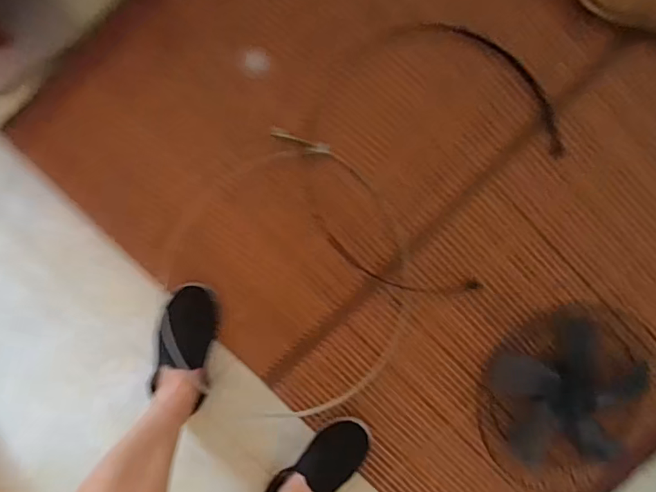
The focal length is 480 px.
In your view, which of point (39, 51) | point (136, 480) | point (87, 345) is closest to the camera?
point (136, 480)

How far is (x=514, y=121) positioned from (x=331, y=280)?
1.285 feet

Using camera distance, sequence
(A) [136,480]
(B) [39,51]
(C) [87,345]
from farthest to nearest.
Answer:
(C) [87,345] → (B) [39,51] → (A) [136,480]

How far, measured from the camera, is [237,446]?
2.930 ft

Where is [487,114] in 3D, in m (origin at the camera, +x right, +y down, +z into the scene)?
(0.258, -0.213, 0.780)

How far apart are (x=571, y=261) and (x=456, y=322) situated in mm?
229

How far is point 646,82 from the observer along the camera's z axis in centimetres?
79.2

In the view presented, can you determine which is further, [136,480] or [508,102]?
[508,102]

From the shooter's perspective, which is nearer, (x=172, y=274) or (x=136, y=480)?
(x=136, y=480)

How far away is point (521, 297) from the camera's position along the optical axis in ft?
2.75

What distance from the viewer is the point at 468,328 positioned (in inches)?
33.09

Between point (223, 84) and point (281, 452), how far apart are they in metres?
0.63

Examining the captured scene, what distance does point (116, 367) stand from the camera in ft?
2.85

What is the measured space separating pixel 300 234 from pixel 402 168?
20.0 centimetres

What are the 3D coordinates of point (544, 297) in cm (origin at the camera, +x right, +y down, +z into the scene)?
(37.6, 8.9, 84.0)

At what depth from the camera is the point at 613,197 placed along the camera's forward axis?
840 millimetres

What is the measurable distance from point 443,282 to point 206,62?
522 mm

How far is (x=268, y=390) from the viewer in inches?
33.56

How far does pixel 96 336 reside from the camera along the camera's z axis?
2.766 ft

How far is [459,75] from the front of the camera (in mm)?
783

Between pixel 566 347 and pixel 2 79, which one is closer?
pixel 2 79

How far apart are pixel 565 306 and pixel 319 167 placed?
19.34 inches

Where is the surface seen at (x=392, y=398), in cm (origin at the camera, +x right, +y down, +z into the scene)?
(11.2, 26.7, 84.2)
